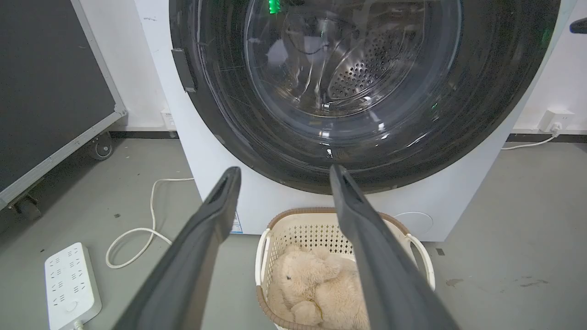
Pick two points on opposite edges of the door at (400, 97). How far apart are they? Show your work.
True size: about 47.6 cm
Opposite edges: (190, 97), (522, 97)
Apparent size = 522 - 190 = 332 px
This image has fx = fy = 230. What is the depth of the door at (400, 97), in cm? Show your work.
Distance = focal length * true size / apparent size = 230 * 47.6 / 332 = 33.0 cm
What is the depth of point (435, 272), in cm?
53.4
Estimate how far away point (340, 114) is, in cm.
41.8
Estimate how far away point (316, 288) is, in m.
0.425
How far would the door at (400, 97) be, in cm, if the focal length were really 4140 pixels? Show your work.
Distance = focal length * true size / apparent size = 4140 * 47.6 / 332 = 593.6 cm
